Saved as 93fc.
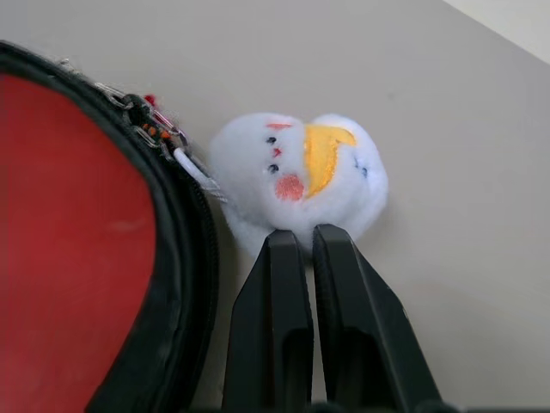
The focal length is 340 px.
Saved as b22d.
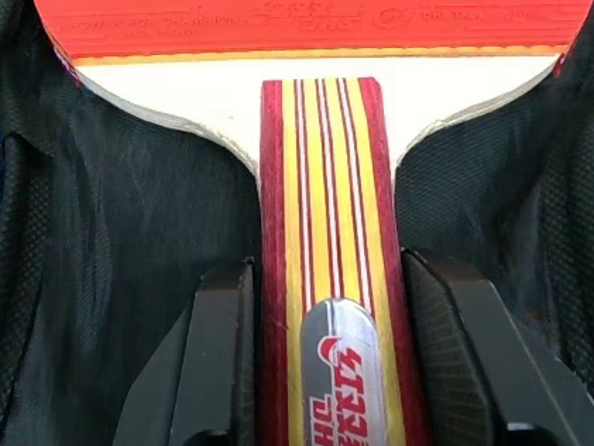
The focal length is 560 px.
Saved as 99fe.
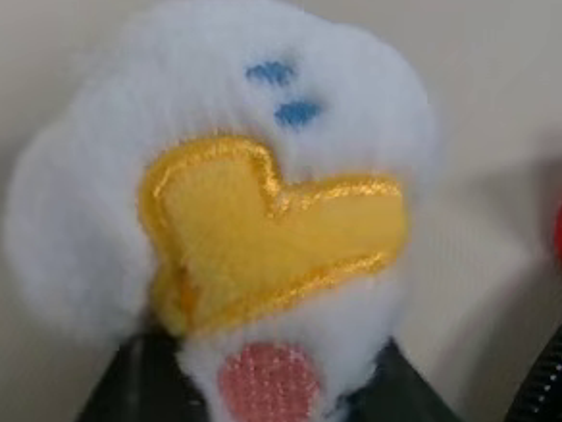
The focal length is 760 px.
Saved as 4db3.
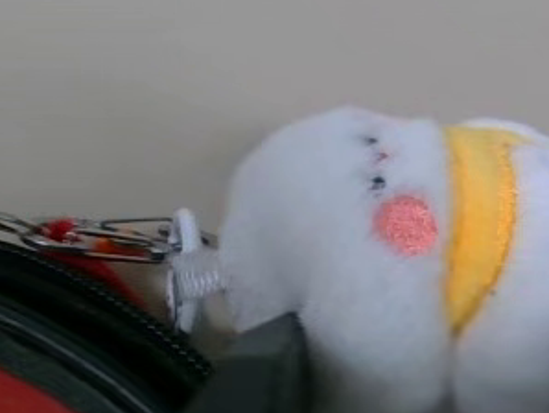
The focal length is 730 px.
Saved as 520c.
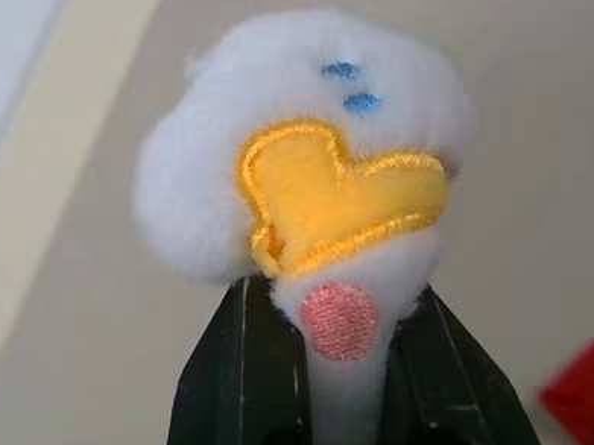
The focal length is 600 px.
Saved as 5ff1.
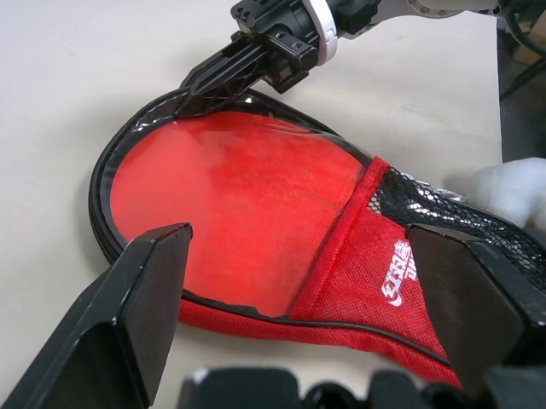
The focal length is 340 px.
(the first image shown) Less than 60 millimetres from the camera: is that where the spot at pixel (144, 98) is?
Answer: No.
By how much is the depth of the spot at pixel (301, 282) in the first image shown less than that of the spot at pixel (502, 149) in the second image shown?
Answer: 61 millimetres.
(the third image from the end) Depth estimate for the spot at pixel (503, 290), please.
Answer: Around 87 millimetres.
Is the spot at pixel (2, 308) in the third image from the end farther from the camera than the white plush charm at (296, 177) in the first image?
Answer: Yes.
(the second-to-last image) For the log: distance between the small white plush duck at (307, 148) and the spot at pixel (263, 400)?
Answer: Around 33 millimetres.
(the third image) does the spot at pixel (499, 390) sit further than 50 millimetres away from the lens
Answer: Yes.
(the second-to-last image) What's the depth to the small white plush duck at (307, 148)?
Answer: Around 79 millimetres.
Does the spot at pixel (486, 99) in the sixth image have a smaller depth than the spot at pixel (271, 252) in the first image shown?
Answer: No.
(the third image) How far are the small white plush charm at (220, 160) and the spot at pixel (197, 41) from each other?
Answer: Around 15 millimetres.
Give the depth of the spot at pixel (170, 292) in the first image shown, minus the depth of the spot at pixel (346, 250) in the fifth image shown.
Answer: 37 millimetres.
